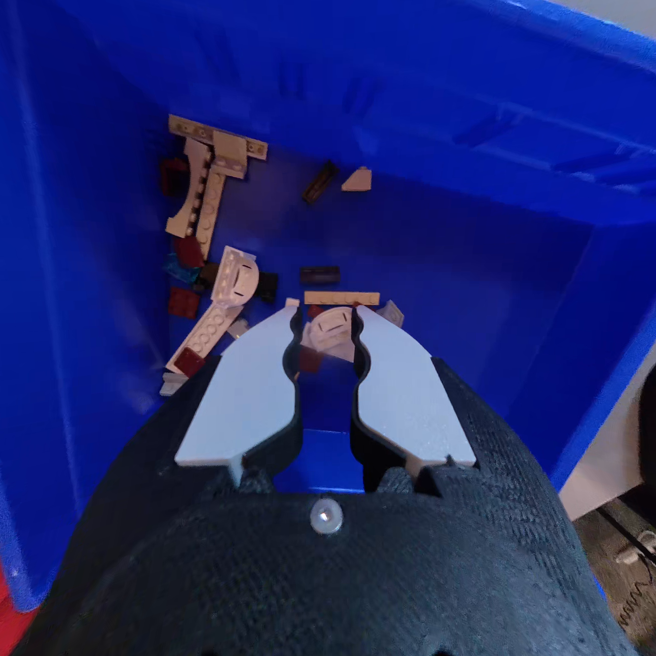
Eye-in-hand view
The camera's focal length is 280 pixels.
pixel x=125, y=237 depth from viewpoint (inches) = 4.8
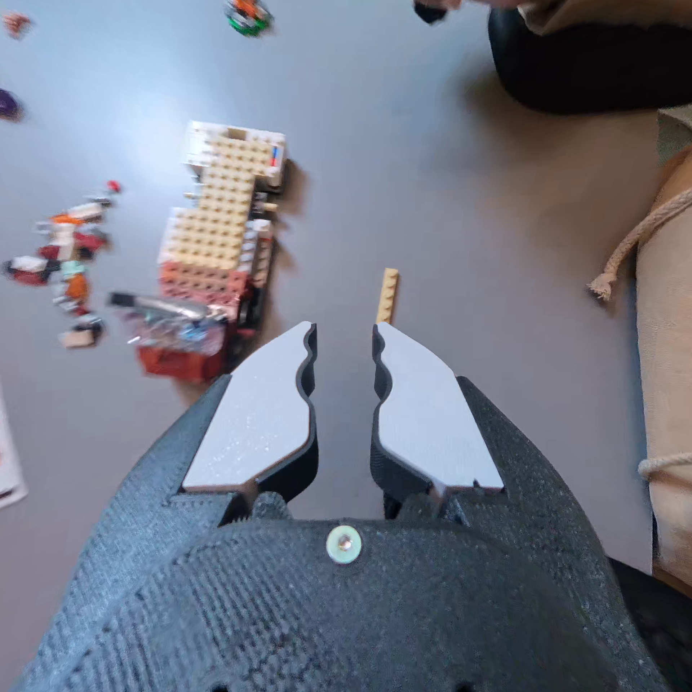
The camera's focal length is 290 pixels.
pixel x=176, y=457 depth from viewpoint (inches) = 2.7
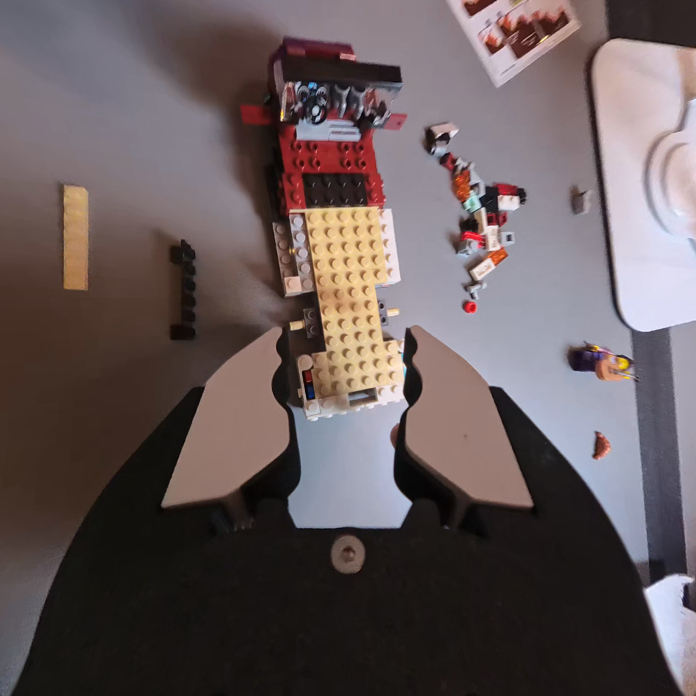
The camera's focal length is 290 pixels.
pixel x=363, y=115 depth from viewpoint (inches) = 5.6
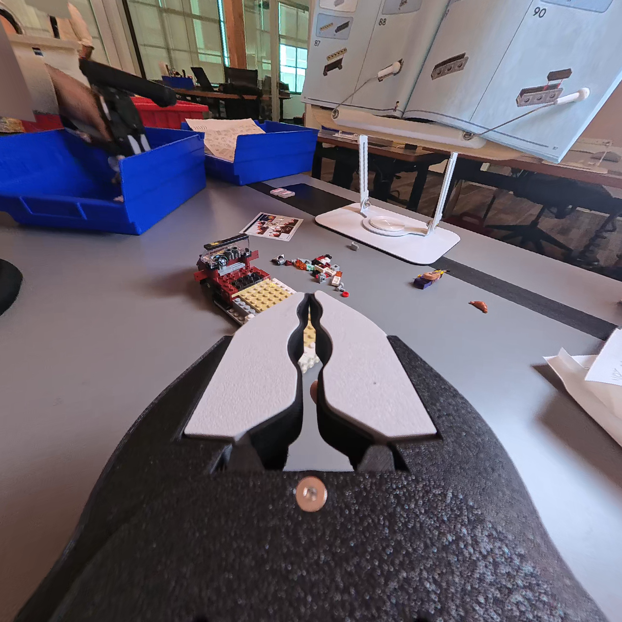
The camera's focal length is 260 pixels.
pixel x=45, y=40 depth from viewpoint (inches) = 35.8
